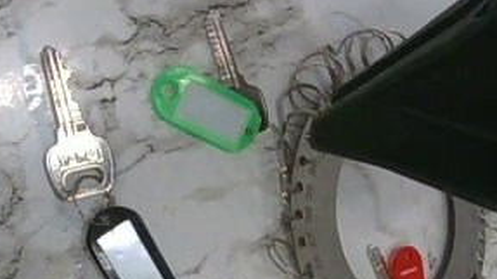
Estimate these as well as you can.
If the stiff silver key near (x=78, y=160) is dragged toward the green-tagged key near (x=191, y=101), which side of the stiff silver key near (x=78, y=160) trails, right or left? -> left
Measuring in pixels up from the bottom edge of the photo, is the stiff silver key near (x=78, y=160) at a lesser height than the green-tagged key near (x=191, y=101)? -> yes
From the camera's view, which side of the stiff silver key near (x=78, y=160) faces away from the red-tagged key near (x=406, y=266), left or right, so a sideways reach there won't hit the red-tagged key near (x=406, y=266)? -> left
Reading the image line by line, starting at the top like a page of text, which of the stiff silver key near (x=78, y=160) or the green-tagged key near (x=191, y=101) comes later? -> the stiff silver key
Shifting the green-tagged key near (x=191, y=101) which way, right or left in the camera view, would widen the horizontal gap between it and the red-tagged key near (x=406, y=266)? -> left
